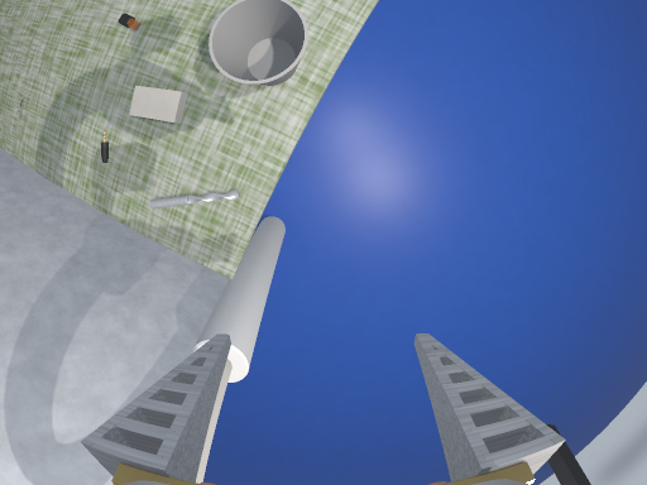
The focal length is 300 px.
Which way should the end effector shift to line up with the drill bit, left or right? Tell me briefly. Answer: Left, no doubt.
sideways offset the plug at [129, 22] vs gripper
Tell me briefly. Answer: It comes to 235 millimeters to the left.
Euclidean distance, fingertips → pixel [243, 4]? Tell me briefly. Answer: Approximately 265 millimeters.
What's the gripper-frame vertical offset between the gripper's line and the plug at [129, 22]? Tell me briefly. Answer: You need 223 millimeters up.
